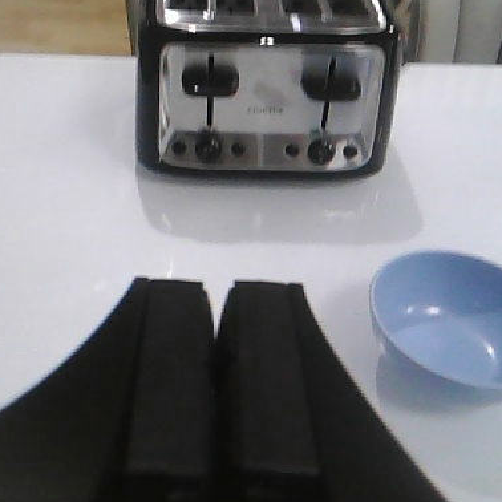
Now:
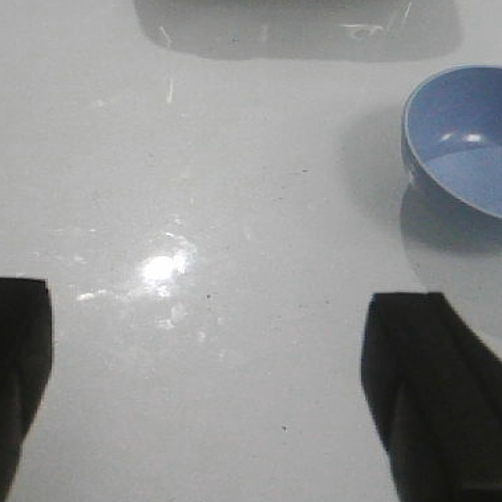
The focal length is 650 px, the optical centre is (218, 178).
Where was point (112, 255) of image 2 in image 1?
hidden
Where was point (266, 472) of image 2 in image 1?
out of view
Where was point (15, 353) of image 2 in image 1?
on the gripper
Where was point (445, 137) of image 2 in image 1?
[408, 310]
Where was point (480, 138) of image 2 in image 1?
[438, 311]
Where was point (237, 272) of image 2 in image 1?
hidden
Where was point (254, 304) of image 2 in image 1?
hidden
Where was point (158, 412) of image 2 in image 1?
out of view
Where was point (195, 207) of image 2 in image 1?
hidden
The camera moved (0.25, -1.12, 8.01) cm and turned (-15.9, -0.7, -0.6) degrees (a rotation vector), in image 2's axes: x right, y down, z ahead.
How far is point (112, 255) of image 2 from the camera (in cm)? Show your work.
Same point in image 1: hidden, so can't triangulate
Depth ≈ 41.2 cm
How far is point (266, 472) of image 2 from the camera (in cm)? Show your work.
Same point in image 1: out of view, so can't triangulate
Depth ≈ 33.5 cm
